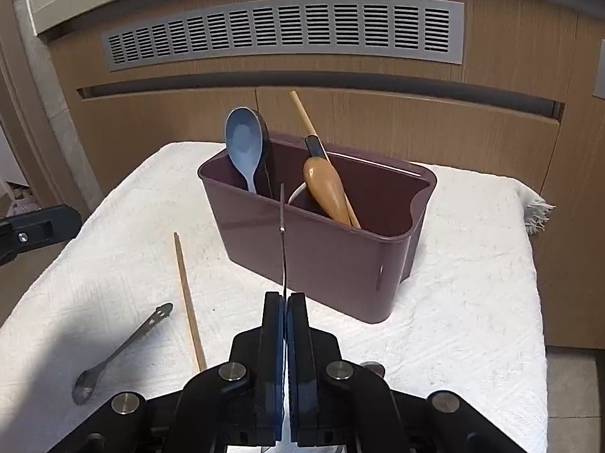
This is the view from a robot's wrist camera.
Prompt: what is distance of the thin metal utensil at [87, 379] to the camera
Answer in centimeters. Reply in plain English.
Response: Measured from the camera, the thin metal utensil at [87, 379] is 24.8 centimeters away.

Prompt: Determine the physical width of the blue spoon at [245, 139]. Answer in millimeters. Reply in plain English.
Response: To grasp the blue spoon at [245, 139], the gripper must open about 34 millimeters.

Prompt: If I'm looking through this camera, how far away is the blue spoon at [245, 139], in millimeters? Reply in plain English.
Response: Relative to the camera, the blue spoon at [245, 139] sits at a depth of 313 millimeters.

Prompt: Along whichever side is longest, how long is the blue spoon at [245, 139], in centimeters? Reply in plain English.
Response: The real-world length of the blue spoon at [245, 139] comes to approximately 6.7 centimeters.

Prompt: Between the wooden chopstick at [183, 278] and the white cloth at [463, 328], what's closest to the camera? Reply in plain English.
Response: Of the white cloth at [463, 328] and the wooden chopstick at [183, 278], the one nearer the lens is the white cloth.

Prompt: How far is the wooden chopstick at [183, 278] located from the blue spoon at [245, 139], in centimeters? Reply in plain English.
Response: Between the wooden chopstick at [183, 278] and the blue spoon at [245, 139], the distance is 15.2 centimeters.

